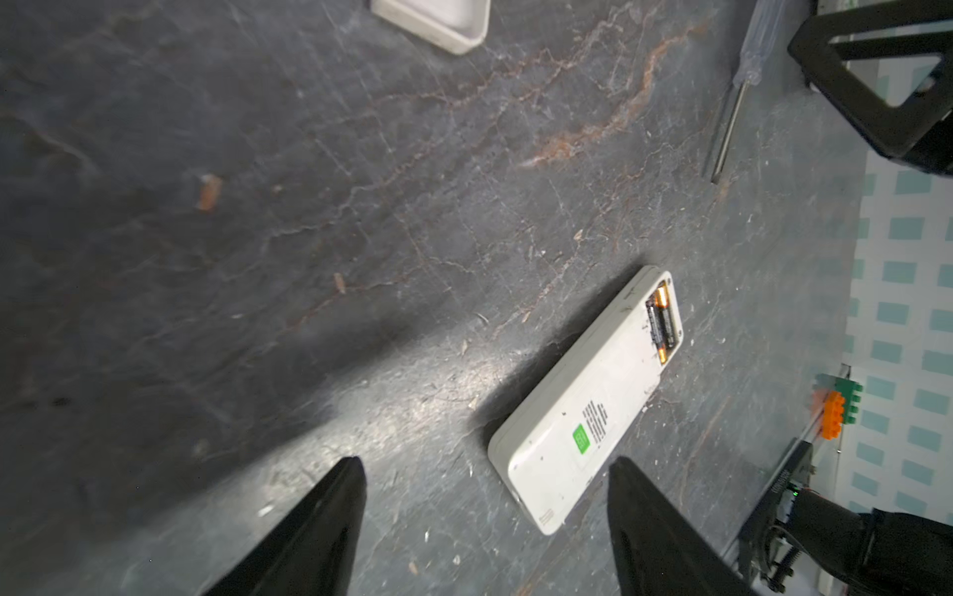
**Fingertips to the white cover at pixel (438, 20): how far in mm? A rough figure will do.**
133 mm

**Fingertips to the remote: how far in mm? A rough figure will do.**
76 mm

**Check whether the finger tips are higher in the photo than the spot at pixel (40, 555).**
yes

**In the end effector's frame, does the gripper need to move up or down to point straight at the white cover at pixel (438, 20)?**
up

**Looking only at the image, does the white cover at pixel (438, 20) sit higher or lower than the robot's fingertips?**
higher

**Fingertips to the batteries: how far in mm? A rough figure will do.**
146 mm

